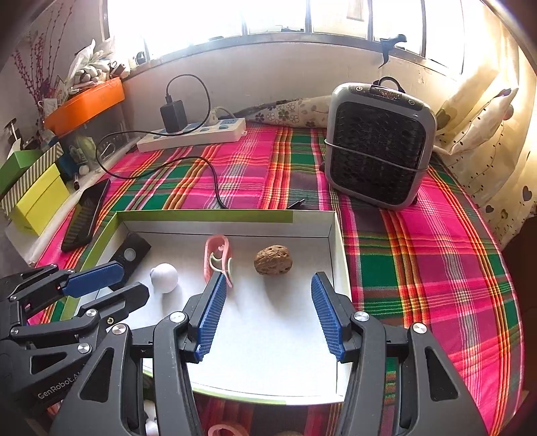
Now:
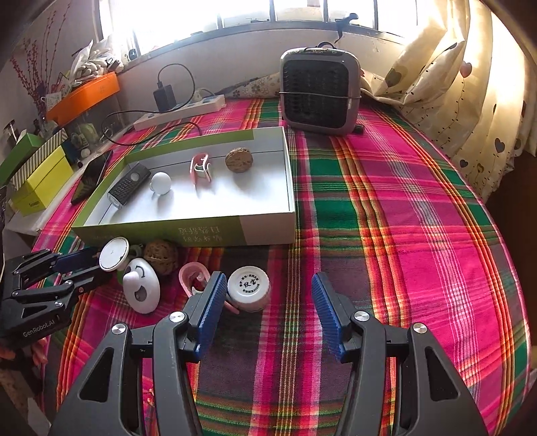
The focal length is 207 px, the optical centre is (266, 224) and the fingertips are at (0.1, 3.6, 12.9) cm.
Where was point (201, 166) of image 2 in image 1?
[219, 261]
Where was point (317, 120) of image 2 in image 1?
[370, 190]
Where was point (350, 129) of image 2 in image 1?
[408, 204]
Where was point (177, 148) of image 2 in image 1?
[187, 217]
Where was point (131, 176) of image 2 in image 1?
[125, 254]
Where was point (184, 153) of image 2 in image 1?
[195, 225]
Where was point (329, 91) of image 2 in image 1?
[394, 157]
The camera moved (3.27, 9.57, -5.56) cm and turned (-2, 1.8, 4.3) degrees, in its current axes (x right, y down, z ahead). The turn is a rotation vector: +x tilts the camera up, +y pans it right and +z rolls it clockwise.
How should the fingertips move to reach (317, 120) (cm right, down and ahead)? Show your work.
Same point in image 1: (370, 190)
Lens distortion: too large to triangulate
Depth ≈ 26.3 cm
Right of the camera ≈ 7.2 cm
Down from the camera ≈ -14.9 cm
From the fingertips = (right, down, depth) - fingertips = (7.2, -14.9, 26.3) - (0.1, 3.6, 12.9) = (7.1, -18.5, 13.4) cm
If I closed now, would that point be between the fingertips? no
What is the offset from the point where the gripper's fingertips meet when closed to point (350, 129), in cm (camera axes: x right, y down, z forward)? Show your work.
Same point in image 1: (408, 204)
Lens distortion: too large to triangulate
Depth ≈ 25.6 cm
Right of the camera ≈ 12.0 cm
Down from the camera ≈ -13.6 cm
From the fingertips = (right, down, depth) - fingertips = (12.0, -13.6, 25.6) - (0.1, 3.6, 12.9) = (11.9, -17.2, 12.7) cm
If I closed now, would that point be between the fingertips? no
